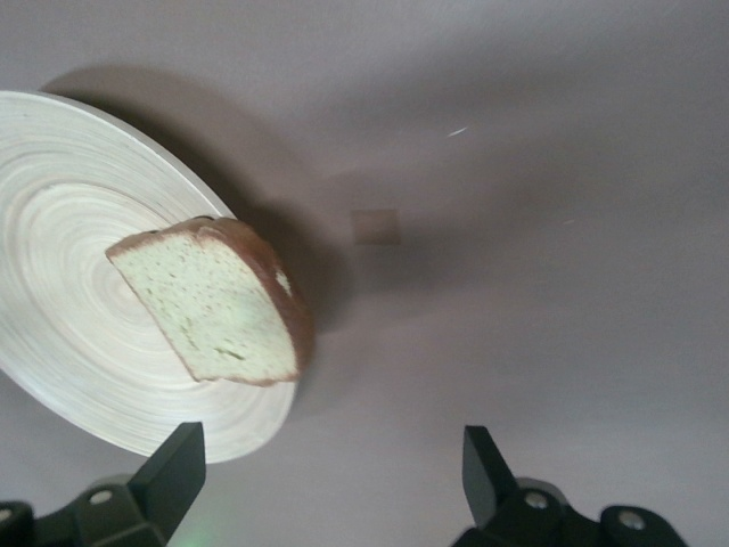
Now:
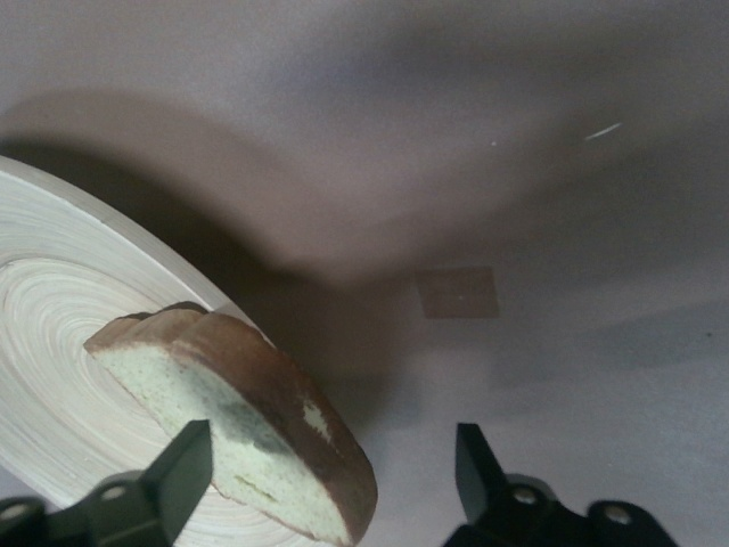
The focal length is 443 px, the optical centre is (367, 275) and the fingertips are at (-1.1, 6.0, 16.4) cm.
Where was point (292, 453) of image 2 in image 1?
[268, 301]
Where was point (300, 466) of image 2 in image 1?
[271, 312]
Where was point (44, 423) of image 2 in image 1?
[41, 329]
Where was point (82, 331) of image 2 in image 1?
[96, 246]
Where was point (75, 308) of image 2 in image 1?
[95, 227]
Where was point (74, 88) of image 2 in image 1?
[131, 64]
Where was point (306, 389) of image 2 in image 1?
[279, 264]
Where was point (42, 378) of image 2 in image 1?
[47, 289]
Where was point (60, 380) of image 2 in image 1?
[64, 291]
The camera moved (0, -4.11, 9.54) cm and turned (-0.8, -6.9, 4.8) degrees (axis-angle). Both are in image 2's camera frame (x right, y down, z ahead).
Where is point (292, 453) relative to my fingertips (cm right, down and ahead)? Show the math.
Same point in image 1: (268, 301)
Lens distortion: small
Corrected for the turn = (268, 301) rotated by (0.8, 6.9, -4.8) degrees = (325, 300)
Parallax in y = 300 − 453 = -153 px
Pixels from centre = 300 − 275 = 25 px
Depth = (focal length × move down − pixels from centre × move ahead) ÷ parallax = (443 × (-4.11) − 25 × 9.54) ÷ (-153) = (-1820.73 − 238.5) ÷ (-153) = -2059.23 ÷ (-153) = 13.5 cm
Right of the camera = (x − centre x) × depth ÷ focal length = (292 − 367) × 13.5 ÷ 443 = -2.3 cm
Down from the camera = (y − centre y) × depth ÷ focal length = (453 − 275) × 13.5 ÷ 443 = 5.4 cm
From the fingertips = (right, down, depth) − fingertips = (-2.3, 5.4, 13.5) − (-1.1, 6.0, 16.4) = (-1.2, -0.6, -2.9) cm
Between the fingers? maybe
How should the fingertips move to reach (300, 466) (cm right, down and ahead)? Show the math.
Same point in image 1: (271, 312)
Lens distortion: small
Corrected for the turn = (271, 312) rotated by (0.8, 6.9, -4.8) degrees = (329, 311)
Parallax in y = 311 − 466 = -155 px
Pixels from centre = 311 − 275 = 36 px
Depth = (focal length × move down − pixels from centre × move ahead) ÷ parallax = (443 × (-4.11) − 36 × 9.54) ÷ (-155) = (-1820.73 − 343.44) ÷ (-155) = -2164.17 ÷ (-155) = 14.0 cm
Right of the camera = (x − centre x) × depth ÷ focal length = (300 − 367) × 14.0 ÷ 443 = -2.1 cm
Down from the camera = (y − centre y) × depth ÷ focal length = (466 − 275) × 14.0 ÷ 443 = 6.0 cm
From the fingertips = (right, down, depth) − fingertips = (-2.1, 6.0, 14.0) − (-1.1, 6.0, 16.4) = (-1.0, 0.0, -2.4) cm
Between the fingers? yes
